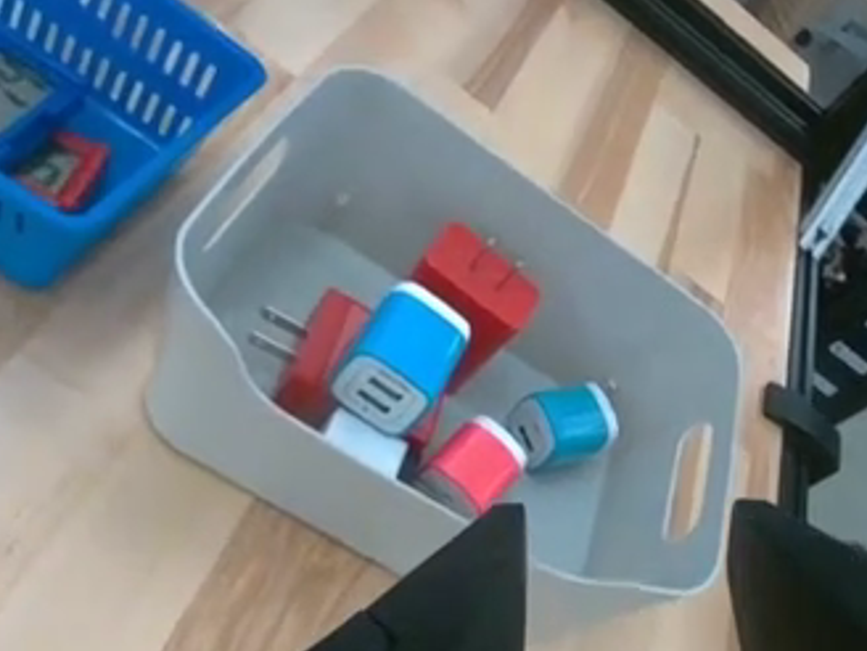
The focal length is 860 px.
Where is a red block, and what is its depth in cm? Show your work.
Location: (463, 271)
Edge pixels: (418, 263), (502, 347)
Apparent size = √((502 - 418)² + (347 - 263)²) = 119 px
Actual size ≈ 4.5 cm
Depth = focal length · actual size / apparent size = 860 · 4.5 / 119 = 32.5 cm
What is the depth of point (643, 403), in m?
0.38
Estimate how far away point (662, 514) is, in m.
0.33
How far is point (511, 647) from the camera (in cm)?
8.7
